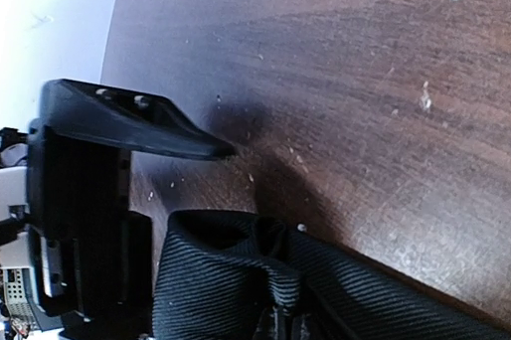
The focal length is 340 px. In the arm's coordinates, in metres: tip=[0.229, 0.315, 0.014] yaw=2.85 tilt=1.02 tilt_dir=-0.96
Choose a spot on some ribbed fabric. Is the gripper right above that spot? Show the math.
Ribbed fabric: pixel (232, 265)
Spot straight below the gripper: (289, 320)
Gap right in the image ~ 0.000 m
Gap up in the image ~ 0.021 m
Image right, in the arm's axes = (cos(yaw), sin(yaw)) = (cos(2.85), sin(2.85)) = (-0.958, 0.287)
Image up, in the arm's axes = (-sin(yaw), cos(yaw)) = (-0.287, -0.958)
Move = gap right * image right + gap up * image up = 0.000 * (-0.958, 0.287) + 0.021 * (-0.287, -0.958) = (-0.006, -0.020) m
New position = tip + move = (0.229, 0.315) + (-0.006, -0.020) = (0.223, 0.295) m
Distance to move = sqrt((-0.006)**2 + (-0.020)**2) = 0.021 m
Lined up (within 0.02 m)? 0.021 >= 0.02, so no
